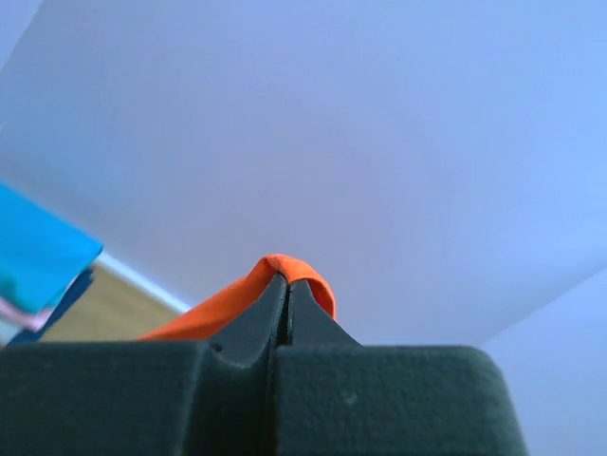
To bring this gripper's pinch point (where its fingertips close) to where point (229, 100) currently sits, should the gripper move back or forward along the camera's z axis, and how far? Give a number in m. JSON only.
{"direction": "forward", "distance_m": 0.500}

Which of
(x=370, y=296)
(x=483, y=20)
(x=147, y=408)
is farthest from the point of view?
(x=370, y=296)

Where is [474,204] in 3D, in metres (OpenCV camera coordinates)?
(0.358, -0.059, 0.785)

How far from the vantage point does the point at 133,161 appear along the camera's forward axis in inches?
27.21

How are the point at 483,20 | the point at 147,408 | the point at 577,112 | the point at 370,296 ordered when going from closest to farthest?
1. the point at 147,408
2. the point at 483,20
3. the point at 577,112
4. the point at 370,296

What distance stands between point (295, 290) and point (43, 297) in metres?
0.557

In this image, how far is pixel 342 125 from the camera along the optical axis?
0.685 meters

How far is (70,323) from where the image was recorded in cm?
62.5

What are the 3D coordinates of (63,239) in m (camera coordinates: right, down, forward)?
(-0.411, 0.012, 0.622)

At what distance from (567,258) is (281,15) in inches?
32.65

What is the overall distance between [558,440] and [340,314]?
1.871ft

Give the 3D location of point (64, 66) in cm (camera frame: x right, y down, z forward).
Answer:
(-39.8, -27.2, 60.4)

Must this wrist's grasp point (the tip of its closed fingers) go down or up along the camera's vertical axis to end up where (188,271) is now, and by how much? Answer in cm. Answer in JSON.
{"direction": "down", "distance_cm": 6.7}

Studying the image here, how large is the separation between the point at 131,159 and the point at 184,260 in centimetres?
23.9

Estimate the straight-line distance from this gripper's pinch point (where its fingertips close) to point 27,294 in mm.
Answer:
535

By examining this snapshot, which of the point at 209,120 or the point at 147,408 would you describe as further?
the point at 209,120

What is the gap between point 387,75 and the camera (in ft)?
2.110

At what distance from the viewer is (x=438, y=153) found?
721 mm

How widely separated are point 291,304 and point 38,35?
0.714 m

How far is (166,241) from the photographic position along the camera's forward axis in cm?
78.2

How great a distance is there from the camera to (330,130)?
27.09 inches

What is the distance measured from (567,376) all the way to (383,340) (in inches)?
16.92

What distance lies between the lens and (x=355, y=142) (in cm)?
70.2

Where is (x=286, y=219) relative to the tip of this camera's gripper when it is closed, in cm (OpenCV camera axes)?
(-3.3, -4.5, 62.7)

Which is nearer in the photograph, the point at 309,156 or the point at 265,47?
the point at 265,47

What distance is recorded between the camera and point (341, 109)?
26.37 inches

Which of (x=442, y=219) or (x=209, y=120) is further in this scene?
(x=442, y=219)
